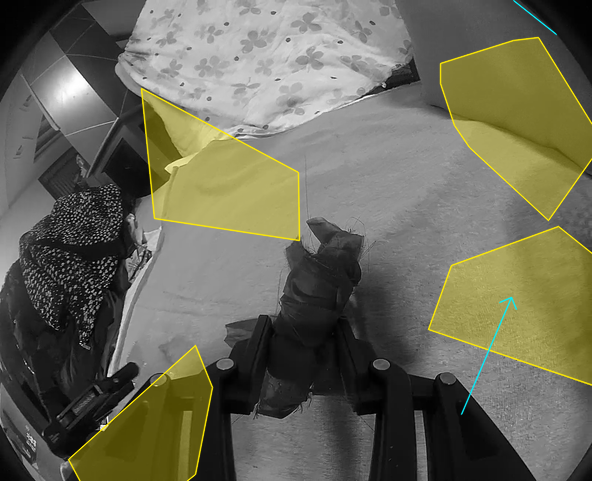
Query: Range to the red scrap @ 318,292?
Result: 0.113 m.
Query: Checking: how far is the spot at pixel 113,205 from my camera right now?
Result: 0.644 m.
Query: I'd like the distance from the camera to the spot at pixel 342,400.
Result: 0.131 m.
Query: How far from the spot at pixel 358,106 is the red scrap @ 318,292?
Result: 0.511 m.
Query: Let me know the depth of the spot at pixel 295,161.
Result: 0.366 m.
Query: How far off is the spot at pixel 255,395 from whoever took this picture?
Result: 0.074 m.
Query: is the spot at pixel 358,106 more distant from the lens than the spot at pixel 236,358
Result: Yes.
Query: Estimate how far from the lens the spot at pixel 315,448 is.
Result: 0.118 m.
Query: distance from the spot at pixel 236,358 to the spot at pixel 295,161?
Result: 0.352 m.
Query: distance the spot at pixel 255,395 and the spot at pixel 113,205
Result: 0.945 m.
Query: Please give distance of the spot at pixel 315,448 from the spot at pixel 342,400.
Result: 0.042 m.
